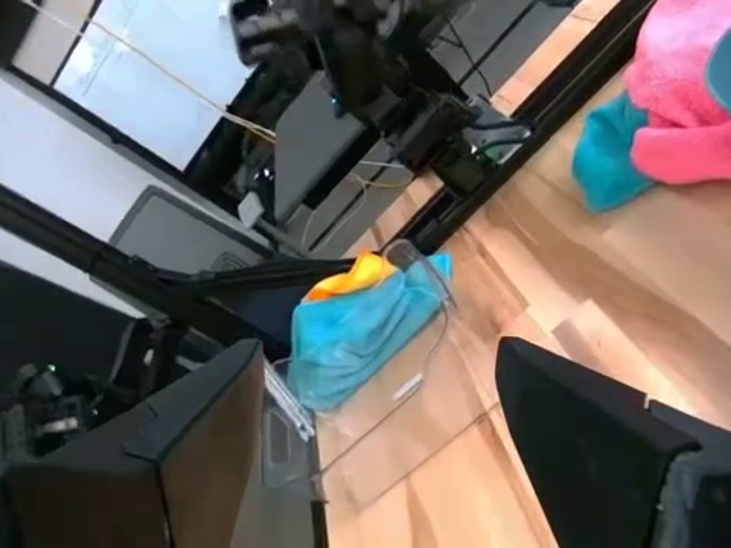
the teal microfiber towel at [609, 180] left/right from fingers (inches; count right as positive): +9
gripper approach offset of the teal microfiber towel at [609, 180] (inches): 14
